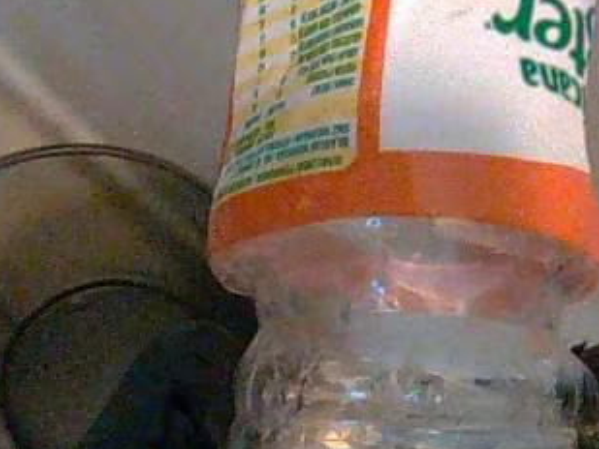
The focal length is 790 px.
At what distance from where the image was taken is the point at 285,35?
0.285 feet

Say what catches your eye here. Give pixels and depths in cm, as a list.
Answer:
- orange label [413, 149]: 7.4 cm
- bin [24, 345]: 67.6 cm

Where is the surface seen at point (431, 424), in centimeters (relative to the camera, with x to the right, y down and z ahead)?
(1.3, 1.9, 7.3)

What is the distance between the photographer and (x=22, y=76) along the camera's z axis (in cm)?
75.3

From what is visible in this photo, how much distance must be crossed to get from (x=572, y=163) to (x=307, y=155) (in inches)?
1.06

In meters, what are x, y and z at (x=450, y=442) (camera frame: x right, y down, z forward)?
(0.014, 0.021, 0.073)

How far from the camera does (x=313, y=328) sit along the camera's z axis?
0.259ft

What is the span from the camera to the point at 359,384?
0.246 feet

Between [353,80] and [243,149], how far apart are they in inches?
0.59

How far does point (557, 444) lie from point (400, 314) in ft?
0.067

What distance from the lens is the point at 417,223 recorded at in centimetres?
7.3

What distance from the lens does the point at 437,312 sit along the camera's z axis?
7.5 centimetres

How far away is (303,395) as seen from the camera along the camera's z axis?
0.254ft

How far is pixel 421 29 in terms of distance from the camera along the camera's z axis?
7.9cm
